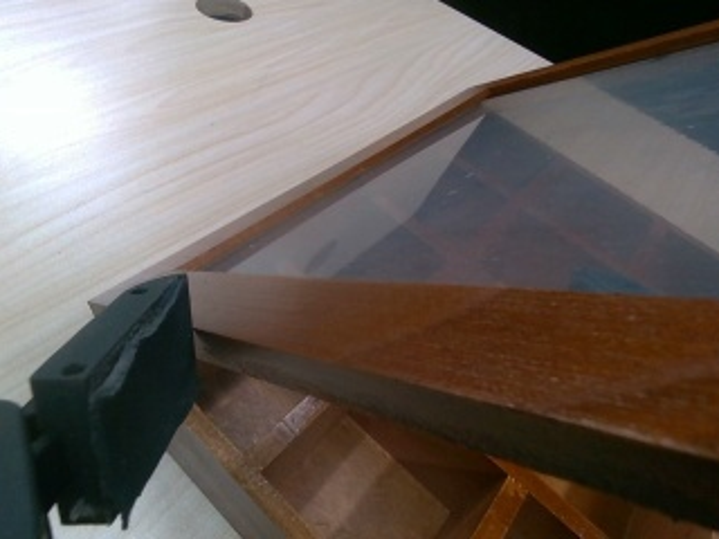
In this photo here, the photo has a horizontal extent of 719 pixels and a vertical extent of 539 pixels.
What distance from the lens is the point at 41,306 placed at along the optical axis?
208 millimetres

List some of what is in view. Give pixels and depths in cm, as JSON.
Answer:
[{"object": "wooden rail", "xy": [529, 346], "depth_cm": 6.4}]

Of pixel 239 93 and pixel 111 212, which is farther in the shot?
pixel 239 93

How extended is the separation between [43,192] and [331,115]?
197mm

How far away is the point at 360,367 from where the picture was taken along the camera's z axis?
75mm

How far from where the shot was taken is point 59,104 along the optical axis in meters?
0.29

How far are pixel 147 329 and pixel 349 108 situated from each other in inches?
12.66

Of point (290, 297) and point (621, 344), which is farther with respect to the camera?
point (290, 297)

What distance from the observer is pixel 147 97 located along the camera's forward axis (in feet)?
1.04

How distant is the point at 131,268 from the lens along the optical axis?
0.762ft

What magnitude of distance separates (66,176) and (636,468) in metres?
0.29

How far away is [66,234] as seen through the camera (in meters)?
0.23

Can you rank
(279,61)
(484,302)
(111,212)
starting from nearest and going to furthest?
(484,302) → (111,212) → (279,61)

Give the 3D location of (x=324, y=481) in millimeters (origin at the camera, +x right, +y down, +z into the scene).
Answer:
(-14, 83, 191)

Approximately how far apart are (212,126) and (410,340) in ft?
0.92

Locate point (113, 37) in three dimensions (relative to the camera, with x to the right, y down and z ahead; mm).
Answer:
(-185, -175, 354)

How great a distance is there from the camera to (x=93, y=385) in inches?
2.57

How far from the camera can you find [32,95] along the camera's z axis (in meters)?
0.29
